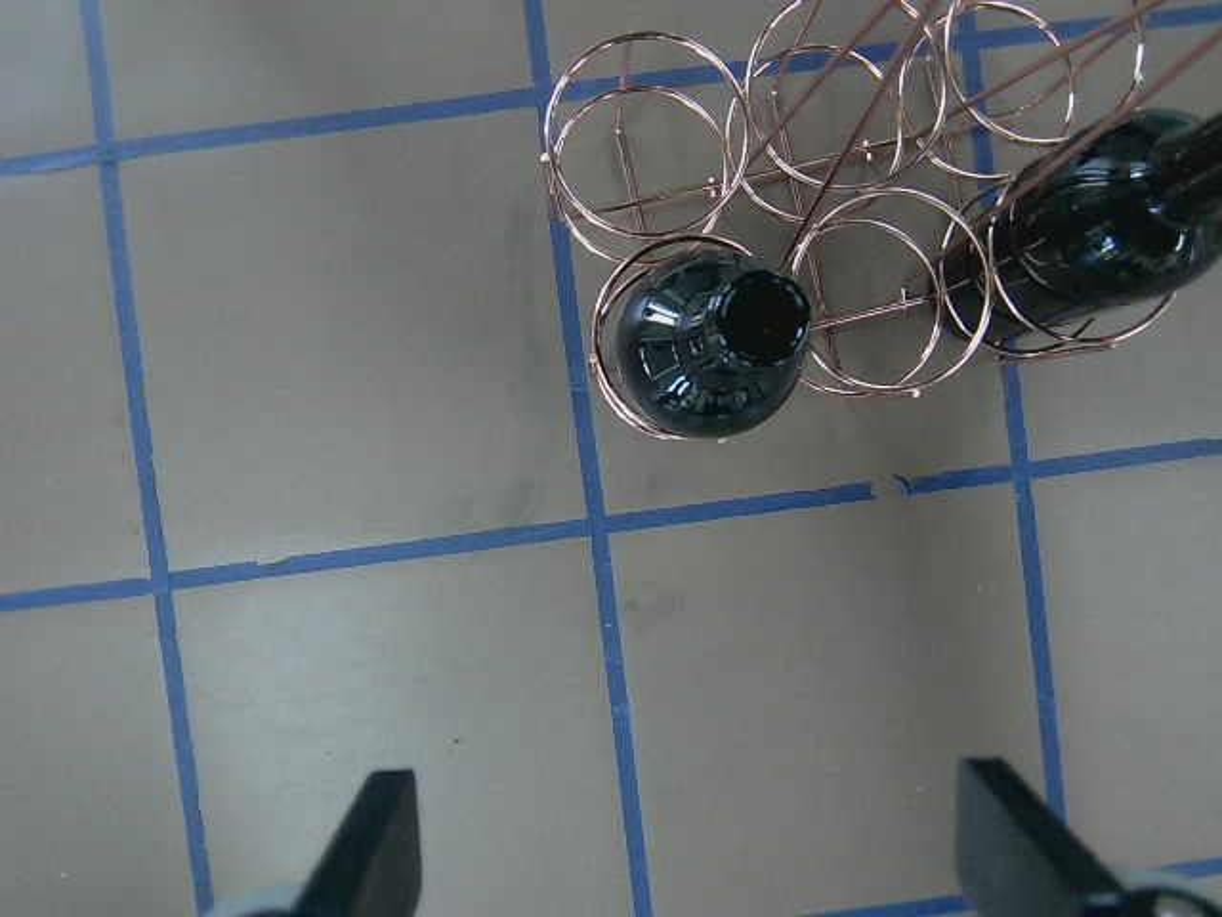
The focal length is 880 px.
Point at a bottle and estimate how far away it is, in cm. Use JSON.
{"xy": [711, 335], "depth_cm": 24.4}
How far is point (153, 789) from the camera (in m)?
0.49
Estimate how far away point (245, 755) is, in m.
0.49
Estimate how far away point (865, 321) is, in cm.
49.1
